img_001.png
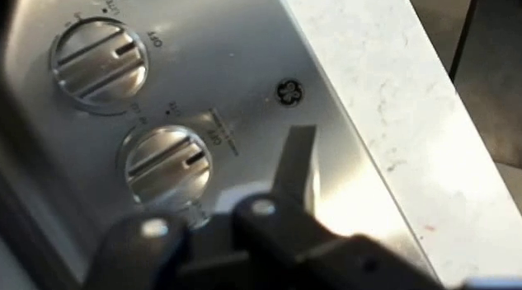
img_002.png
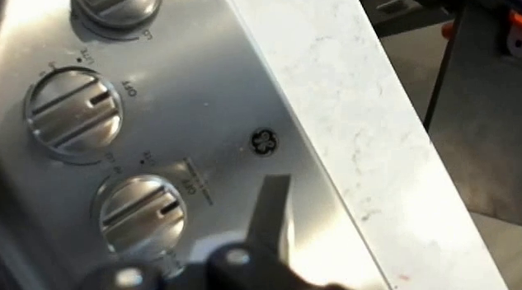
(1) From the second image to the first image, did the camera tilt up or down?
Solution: down
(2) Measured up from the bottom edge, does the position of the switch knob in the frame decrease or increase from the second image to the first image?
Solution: increase
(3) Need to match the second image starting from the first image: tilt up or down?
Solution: up
